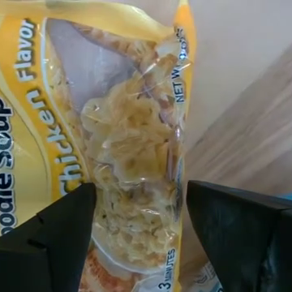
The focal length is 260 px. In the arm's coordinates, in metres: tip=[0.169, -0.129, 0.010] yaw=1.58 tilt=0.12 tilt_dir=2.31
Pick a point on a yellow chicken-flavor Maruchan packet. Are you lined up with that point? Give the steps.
Yellow chicken-flavor Maruchan packet: at (55, 138)
Going straight down, the gripper lands at: (137, 194)
Error right in the picture ≈ -0.032 m
Error up in the picture ≈ 0.025 m
Picture right, in the arm's axes = (cos(yaw), sin(yaw)) = (cos(1.58), sin(1.58)) = (-0.009, 1.000)
Picture up, in the arm's axes = (-sin(yaw), cos(yaw)) = (-1.000, -0.009)
Move = error right × picture right + error up × picture up = -0.032 × (-0.009, 1.000) + 0.025 × (-1.000, -0.009) = (-0.025, -0.032) m
Target = tip + move = (0.169, -0.129) + (-0.025, -0.032) = (0.144, -0.161) m
Distance to move = √((-0.025)² + (-0.032)²) = 0.041 m
Lined up (within 0.02 m)? 0.041 ≥ 0.02, so no
